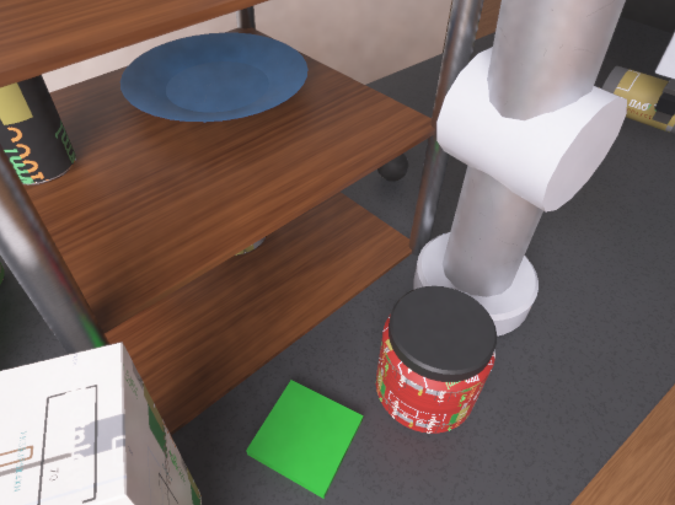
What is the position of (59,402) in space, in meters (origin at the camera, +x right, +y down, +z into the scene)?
(-0.116, 0.062, 0.205)

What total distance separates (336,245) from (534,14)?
0.318 meters

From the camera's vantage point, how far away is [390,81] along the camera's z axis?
2.685ft

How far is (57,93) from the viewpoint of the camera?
0.467 metres

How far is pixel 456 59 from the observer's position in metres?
0.388

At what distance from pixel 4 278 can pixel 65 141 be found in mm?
231

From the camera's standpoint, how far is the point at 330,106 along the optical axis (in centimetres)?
46.0

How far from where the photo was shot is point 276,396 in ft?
1.425

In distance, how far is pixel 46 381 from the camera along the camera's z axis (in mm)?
211

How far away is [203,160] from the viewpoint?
15.74 inches

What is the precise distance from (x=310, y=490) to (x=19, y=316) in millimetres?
332

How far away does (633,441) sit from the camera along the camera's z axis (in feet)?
3.679

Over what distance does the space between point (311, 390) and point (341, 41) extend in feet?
3.142

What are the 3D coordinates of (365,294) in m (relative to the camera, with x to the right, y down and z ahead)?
(0.029, 0.043, 0.514)

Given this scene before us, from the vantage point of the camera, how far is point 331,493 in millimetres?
382

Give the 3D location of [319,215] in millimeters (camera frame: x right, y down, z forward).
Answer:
(-22, -44, 585)

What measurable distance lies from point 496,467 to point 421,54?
3.994 ft

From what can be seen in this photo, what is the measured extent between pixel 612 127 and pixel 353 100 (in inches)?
8.61
